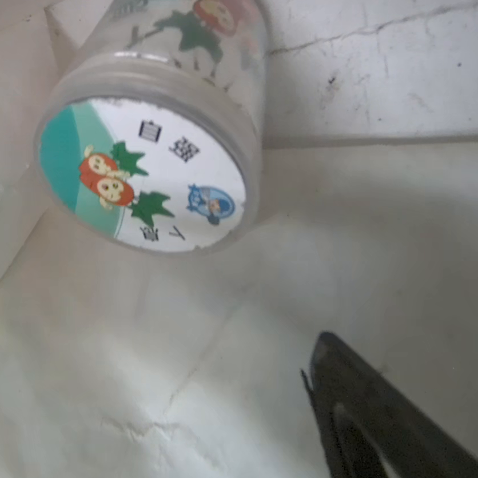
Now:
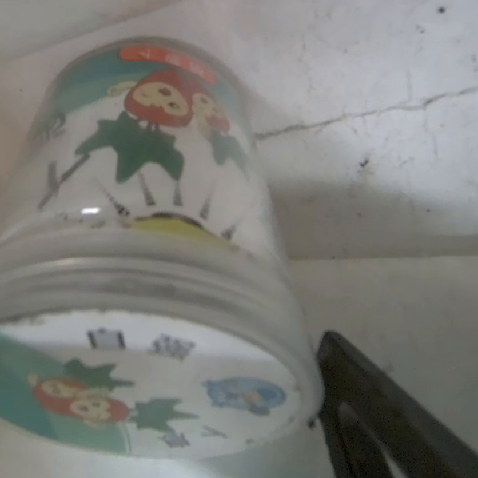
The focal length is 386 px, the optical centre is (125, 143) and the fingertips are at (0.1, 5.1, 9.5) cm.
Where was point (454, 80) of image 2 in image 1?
[398, 10]
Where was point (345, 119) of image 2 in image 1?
[317, 43]
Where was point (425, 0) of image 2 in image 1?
out of view
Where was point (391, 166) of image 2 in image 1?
[352, 82]
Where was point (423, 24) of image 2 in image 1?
out of view
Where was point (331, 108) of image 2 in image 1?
[306, 34]
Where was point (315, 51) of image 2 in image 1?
out of view
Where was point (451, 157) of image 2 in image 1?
[398, 74]
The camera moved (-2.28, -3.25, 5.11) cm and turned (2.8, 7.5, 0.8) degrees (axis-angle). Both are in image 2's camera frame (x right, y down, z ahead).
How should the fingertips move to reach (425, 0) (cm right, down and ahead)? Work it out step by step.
Same point in image 1: out of view, so can't triangulate
Estimated depth ≈ 12.2 cm
Right of the camera ≈ 9.5 cm
Down from the camera ≈ -4.2 cm
Offset = (right, down, depth) - fingertips = (9.5, -4.2, 12.2) - (0.1, 5.1, 9.5) = (9.4, -9.3, 2.7) cm
Is that point where the fingertips would close? no
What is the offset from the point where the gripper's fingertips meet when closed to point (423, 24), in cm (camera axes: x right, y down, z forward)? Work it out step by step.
Same point in image 1: out of view, so can't triangulate
Estimated depth ≈ 12.4 cm
Right of the camera ≈ 9.6 cm
Down from the camera ≈ -3.6 cm
Offset = (right, down, depth) - fingertips = (9.6, -3.6, 12.4) - (0.1, 5.1, 9.5) = (9.5, -8.7, 2.9) cm
Is that point where the fingertips would close? no
